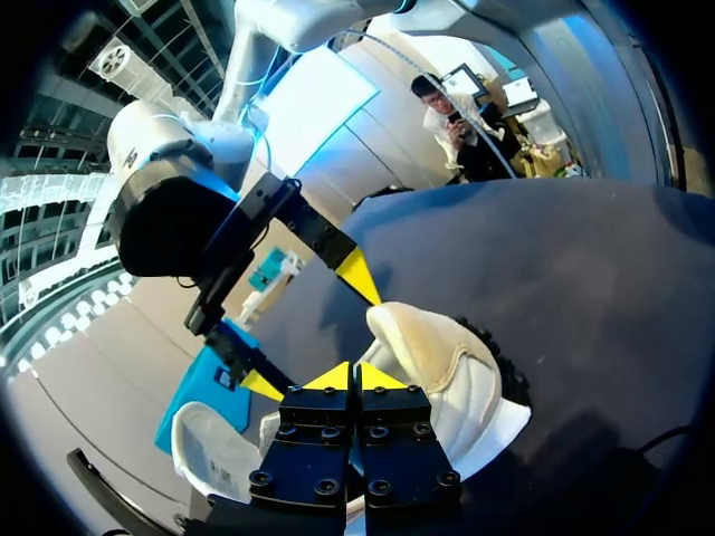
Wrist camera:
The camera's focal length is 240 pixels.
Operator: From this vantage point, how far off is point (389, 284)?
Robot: around 37.1cm
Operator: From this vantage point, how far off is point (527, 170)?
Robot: around 143.8cm
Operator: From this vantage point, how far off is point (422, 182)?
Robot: around 204.8cm
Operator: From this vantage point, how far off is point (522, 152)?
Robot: around 160.6cm
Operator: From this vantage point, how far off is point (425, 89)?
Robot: around 103.5cm
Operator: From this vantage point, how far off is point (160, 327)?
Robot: around 178.0cm
